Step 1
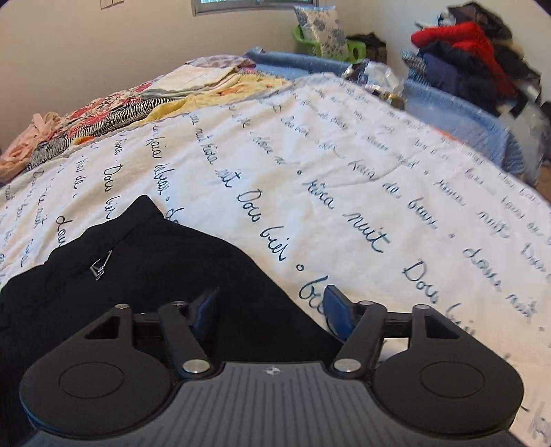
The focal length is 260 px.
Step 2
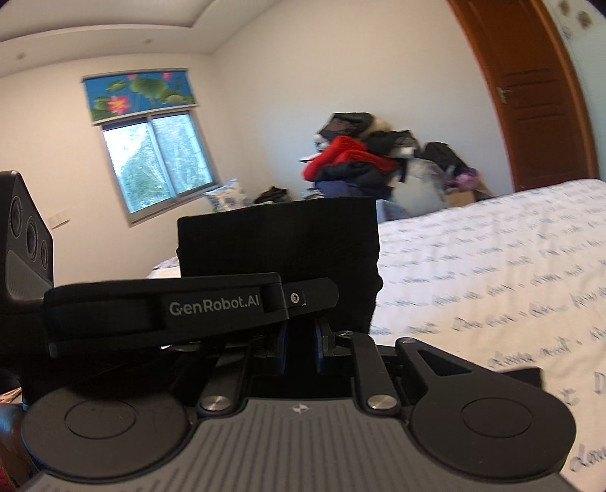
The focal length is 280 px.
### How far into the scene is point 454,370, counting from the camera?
68 millimetres.

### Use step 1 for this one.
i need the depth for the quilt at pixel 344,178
264 millimetres.

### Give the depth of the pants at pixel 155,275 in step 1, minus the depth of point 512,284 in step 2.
-169 millimetres.

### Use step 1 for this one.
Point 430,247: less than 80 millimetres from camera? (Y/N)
N.

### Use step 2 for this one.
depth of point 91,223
1768 millimetres.

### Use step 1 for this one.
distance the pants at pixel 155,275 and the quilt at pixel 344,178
205 millimetres.

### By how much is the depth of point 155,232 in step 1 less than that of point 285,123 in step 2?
2502 millimetres.

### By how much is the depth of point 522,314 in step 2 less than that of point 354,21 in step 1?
1515 millimetres.

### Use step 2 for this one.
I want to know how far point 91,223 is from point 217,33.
2468 millimetres.

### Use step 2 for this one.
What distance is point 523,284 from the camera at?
308 millimetres.

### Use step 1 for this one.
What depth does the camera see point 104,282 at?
155 millimetres.

